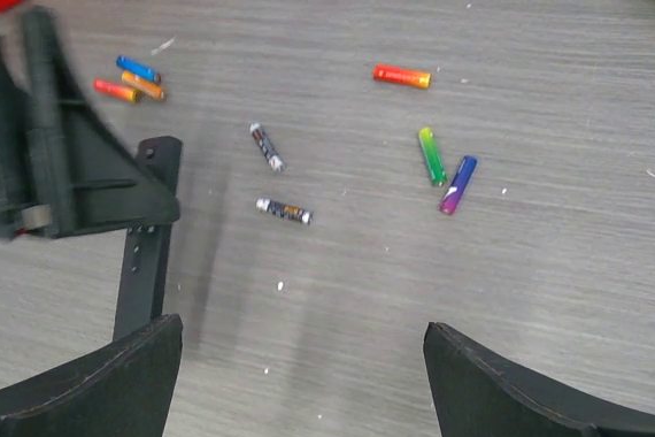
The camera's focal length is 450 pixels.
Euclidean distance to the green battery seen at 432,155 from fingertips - 21.8 cm
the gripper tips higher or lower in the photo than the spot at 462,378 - higher
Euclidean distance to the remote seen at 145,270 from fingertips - 16.3 cm
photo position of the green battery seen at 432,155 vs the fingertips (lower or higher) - higher
